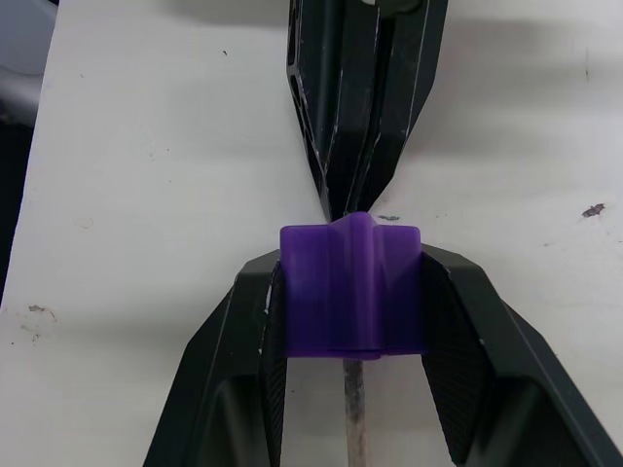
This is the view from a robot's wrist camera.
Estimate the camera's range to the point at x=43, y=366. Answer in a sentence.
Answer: In this image, the depth of the point at x=43, y=366 is roughly 9.5 centimetres.
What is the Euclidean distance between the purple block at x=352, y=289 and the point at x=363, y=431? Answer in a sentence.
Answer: The direct distance between the purple block at x=352, y=289 and the point at x=363, y=431 works out to 3.4 centimetres.
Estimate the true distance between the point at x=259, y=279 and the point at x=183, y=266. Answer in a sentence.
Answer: Between the point at x=259, y=279 and the point at x=183, y=266, the distance is 3.6 centimetres.
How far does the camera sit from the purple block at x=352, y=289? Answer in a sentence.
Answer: The range from the camera to the purple block at x=352, y=289 is 7.8 centimetres.
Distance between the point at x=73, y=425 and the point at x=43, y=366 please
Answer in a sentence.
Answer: Going straight from the point at x=73, y=425 to the point at x=43, y=366 covers 1.7 centimetres.
